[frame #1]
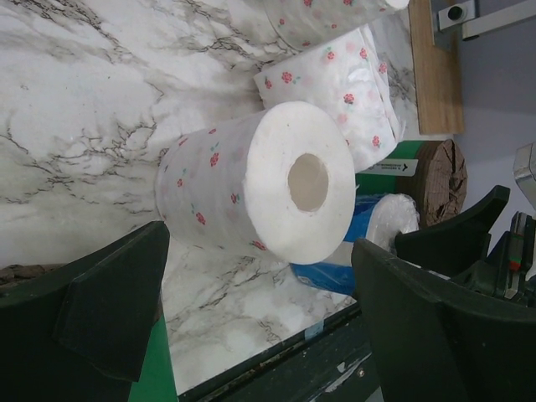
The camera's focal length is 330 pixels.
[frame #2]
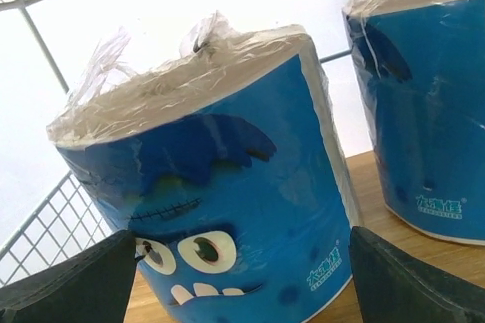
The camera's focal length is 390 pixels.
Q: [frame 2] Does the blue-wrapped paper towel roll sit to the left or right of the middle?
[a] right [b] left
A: [a] right
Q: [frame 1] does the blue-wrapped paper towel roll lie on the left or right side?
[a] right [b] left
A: [a] right
